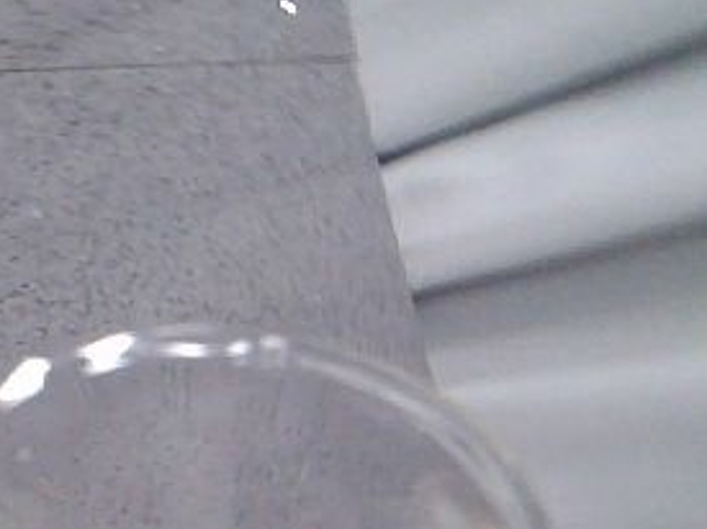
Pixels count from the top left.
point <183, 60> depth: 504 mm
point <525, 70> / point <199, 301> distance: 191 mm
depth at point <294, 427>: 127 mm
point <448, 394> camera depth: 616 mm
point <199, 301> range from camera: 486 mm
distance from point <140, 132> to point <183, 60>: 44 mm
